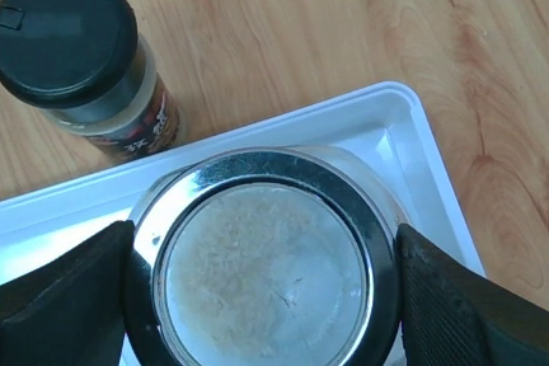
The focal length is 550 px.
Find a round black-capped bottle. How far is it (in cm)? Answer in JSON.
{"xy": [66, 47], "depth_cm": 14.8}
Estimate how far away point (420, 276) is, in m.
0.110
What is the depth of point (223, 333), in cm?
12.9
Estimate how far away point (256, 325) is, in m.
0.130
